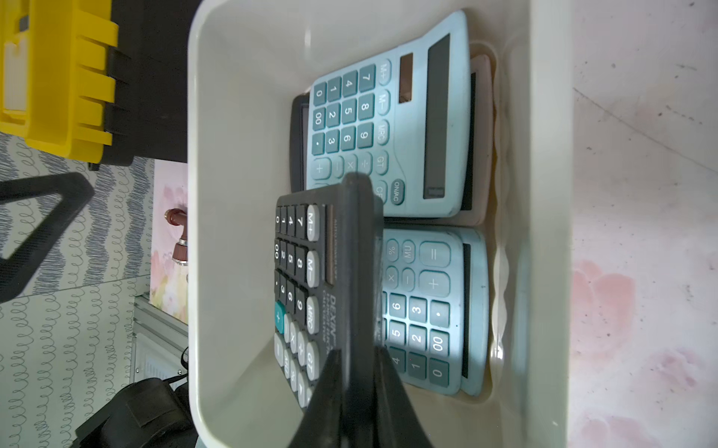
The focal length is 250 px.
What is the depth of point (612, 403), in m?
0.186
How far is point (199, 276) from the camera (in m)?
0.179
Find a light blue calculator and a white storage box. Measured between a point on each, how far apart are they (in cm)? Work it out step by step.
Light blue calculator: at (390, 111), depth ≈ 18.9 cm
White storage box: at (263, 47), depth ≈ 19.7 cm
Difference across the image ≈ 11.1 cm
Depth difference = 19.7 - 18.9 = 0.8 cm
Total distance = √(difference across the image² + depth difference²) = √(11.1² + 0.8²) = 11.1 cm
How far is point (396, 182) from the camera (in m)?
0.182
